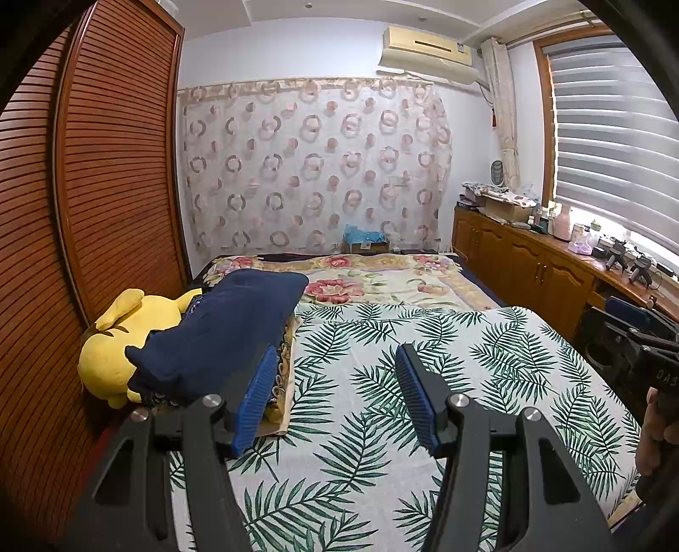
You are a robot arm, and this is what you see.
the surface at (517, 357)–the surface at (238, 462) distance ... 0.441 m
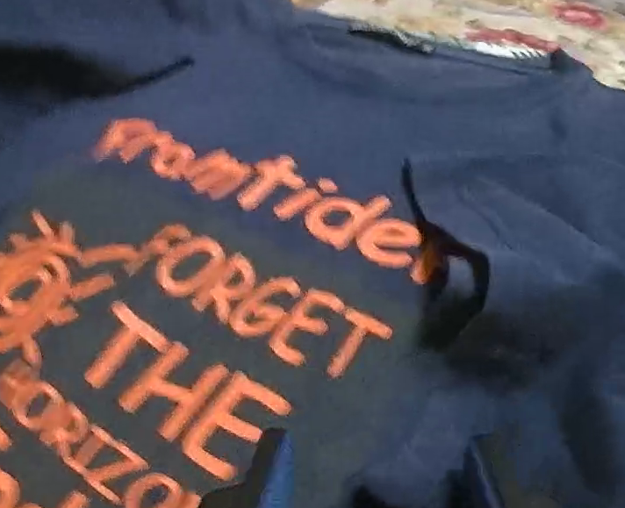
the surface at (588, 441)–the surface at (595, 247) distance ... 0.071 m
